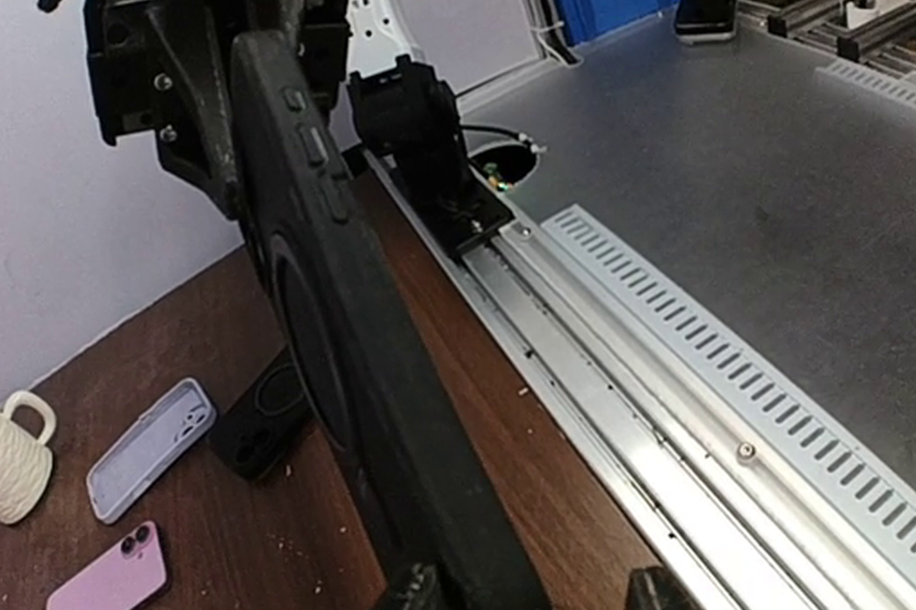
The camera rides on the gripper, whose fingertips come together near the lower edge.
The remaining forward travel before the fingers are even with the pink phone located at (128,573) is 0.170 meters.
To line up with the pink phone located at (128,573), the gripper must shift left.
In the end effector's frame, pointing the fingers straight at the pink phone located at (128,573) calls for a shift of 0.310 meters left and 0.267 meters down.
